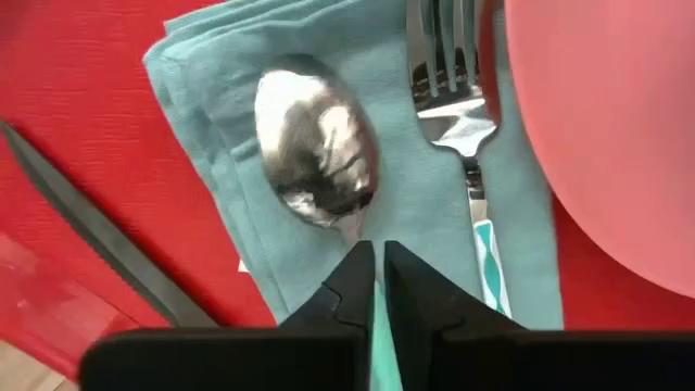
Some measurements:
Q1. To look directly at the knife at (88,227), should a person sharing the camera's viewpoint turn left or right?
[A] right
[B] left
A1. B

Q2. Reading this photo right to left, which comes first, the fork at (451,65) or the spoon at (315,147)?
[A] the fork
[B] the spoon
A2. A

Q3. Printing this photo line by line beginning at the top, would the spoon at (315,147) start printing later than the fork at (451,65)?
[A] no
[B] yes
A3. B

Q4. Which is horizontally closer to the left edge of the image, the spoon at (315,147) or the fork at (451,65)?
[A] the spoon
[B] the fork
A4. A

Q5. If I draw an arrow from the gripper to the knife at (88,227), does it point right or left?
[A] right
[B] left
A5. B

